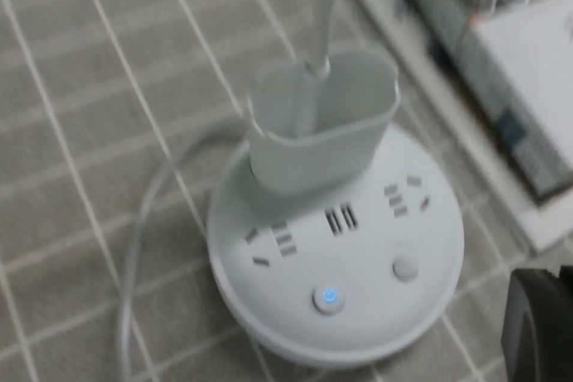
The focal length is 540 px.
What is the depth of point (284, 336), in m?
0.26
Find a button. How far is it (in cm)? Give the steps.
Position in the image: (328, 295)
Opposite edges: (313, 300), (344, 300)
Size in the image = 344 - 313 = 31 px
Real size: about 1.6 cm
Distance = focal length * real size / size in the image = 540 * 1.6 / 31 = 27.9 cm
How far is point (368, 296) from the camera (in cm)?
27.9
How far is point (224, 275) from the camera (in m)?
0.27
